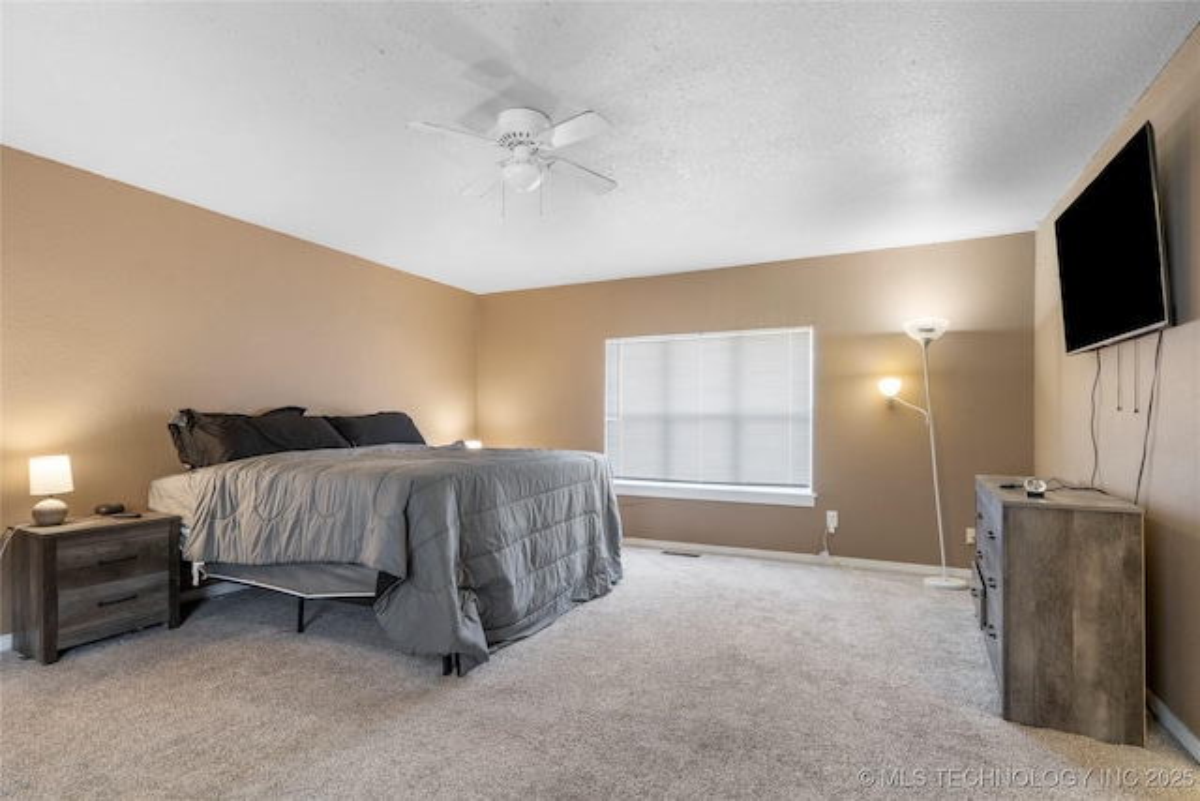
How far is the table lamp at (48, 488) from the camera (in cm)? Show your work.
Endpoints: (48, 455), (53, 525)
Real size ≈ 32.4 cm
Size in pixels = √((53 − 48)² + (525 − 455)²) = 70 px
Focal length ≈ 580 px
Depth = focal length × real size / size in pixels = 580 × 32.4 / 70 = 268.5 cm
